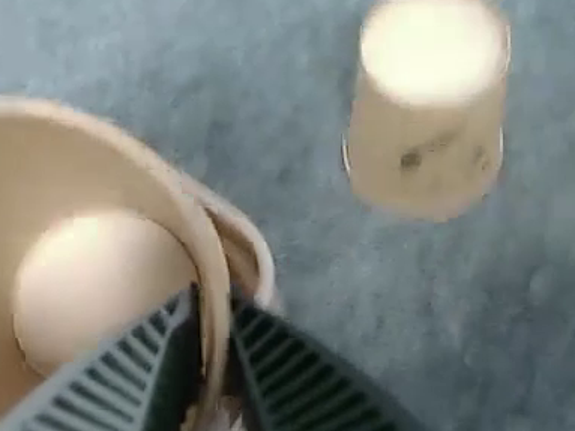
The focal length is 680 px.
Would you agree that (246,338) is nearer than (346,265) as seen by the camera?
Yes

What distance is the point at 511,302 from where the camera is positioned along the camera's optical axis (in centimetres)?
31.5

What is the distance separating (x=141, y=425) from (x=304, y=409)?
0.072ft

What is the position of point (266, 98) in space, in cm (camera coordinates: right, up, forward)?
(-1.2, 6.6, 37.9)

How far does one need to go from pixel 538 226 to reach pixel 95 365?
26.6cm

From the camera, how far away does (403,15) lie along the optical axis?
9.97 inches

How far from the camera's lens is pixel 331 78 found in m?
0.379

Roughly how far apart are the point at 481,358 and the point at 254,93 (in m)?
0.182

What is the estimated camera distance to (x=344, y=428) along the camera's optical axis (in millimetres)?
91

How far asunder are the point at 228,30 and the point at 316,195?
0.396ft

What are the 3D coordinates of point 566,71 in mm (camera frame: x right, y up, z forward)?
(142, 74, 355)

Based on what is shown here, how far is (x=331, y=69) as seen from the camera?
0.381m

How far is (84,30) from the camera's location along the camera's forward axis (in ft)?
1.330

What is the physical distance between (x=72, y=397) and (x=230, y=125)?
29.3cm

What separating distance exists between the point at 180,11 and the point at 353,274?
0.637 ft

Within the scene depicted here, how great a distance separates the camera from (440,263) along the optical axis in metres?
0.321

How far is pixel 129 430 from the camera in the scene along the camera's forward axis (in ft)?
0.293

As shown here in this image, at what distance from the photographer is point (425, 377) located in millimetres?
312

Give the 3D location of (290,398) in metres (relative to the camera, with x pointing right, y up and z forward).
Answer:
(0.000, -0.025, 0.097)

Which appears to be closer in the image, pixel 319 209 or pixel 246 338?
pixel 246 338
